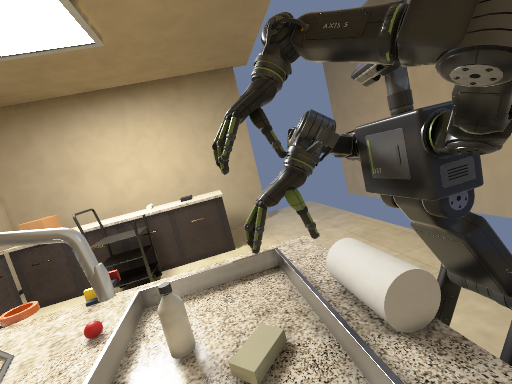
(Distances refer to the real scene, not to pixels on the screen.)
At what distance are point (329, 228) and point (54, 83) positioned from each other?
15.956 ft

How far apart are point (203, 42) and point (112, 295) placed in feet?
13.73

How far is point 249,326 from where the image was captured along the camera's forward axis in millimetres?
593

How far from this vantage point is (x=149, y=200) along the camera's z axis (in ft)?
16.14

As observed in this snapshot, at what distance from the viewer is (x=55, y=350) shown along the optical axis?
69.0cm

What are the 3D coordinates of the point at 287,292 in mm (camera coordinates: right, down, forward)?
(87, 278, 697)

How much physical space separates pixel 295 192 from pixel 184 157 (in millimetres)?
4807

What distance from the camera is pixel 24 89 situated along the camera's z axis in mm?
3934

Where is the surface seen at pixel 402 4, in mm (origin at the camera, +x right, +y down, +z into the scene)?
(189, -241, 324)

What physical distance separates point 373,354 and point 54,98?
587.8cm

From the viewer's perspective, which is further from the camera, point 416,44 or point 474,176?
point 474,176

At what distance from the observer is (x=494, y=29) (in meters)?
0.27

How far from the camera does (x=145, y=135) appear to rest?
4.81 meters

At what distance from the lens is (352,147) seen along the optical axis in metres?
0.89

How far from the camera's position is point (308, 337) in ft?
1.69

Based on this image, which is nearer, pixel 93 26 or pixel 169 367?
pixel 169 367

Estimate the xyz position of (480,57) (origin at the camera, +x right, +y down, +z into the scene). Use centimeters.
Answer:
(25.1, -15.0, 28.1)

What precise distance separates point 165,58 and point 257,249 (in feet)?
14.64

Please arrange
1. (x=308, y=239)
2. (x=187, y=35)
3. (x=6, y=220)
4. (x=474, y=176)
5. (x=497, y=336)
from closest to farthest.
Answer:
1. (x=474, y=176)
2. (x=308, y=239)
3. (x=497, y=336)
4. (x=187, y=35)
5. (x=6, y=220)

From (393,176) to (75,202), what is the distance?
5435mm

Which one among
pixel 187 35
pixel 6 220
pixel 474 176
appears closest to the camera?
pixel 474 176

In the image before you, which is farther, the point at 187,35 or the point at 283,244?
the point at 187,35

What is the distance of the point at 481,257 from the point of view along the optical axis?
730 mm
